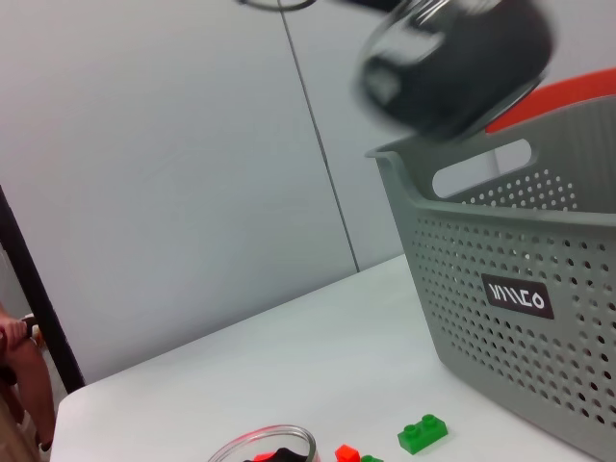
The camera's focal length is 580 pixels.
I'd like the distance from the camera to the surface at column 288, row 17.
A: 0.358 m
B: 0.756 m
B

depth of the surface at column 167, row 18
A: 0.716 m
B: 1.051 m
A

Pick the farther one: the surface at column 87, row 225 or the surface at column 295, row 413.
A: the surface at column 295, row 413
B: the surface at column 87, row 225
B

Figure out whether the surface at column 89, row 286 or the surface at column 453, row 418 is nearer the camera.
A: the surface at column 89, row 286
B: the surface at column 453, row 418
B

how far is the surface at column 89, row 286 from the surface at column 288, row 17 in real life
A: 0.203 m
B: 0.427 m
B

